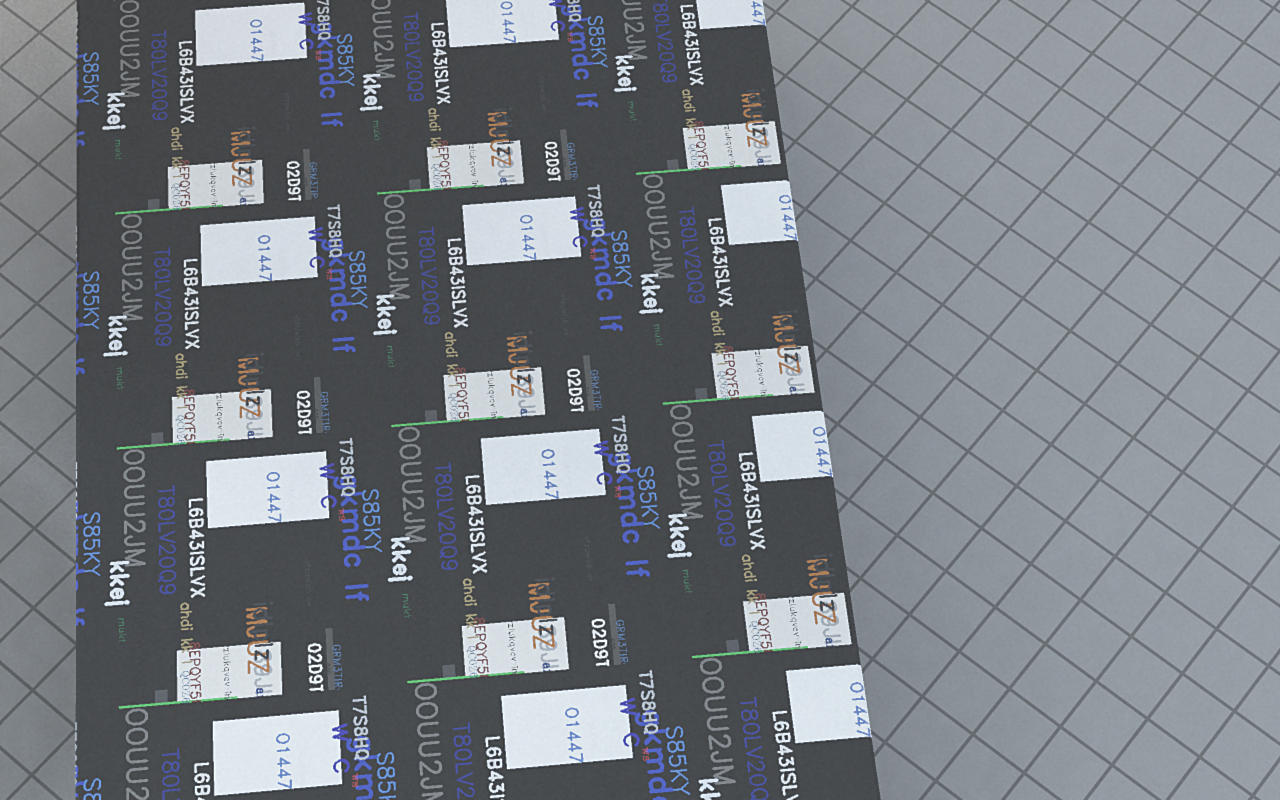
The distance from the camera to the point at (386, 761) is 48.5 cm.
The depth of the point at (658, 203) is 54.3 cm.
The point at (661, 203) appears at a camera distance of 54.3 cm.
